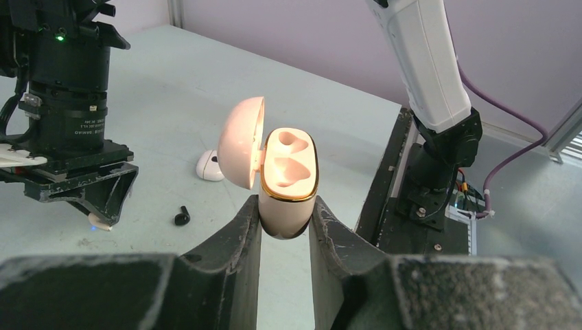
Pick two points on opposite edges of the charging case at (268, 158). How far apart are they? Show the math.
Actual span ≈ 4.8 cm
Endpoints: (233, 110), (310, 214)
Apparent span = sqrt((310 - 233)^2 + (214 - 110)^2) = 129 px
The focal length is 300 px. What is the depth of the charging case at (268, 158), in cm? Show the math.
Distance = focal length * actual span / apparent span = 300 * 4.8 / 129 = 11.2 cm
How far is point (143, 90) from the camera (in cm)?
57.4
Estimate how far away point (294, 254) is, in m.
0.358
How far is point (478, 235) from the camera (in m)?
0.425
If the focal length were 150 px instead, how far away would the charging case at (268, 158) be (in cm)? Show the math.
Distance = focal length * actual span / apparent span = 150 * 4.8 / 129 = 5.6 cm
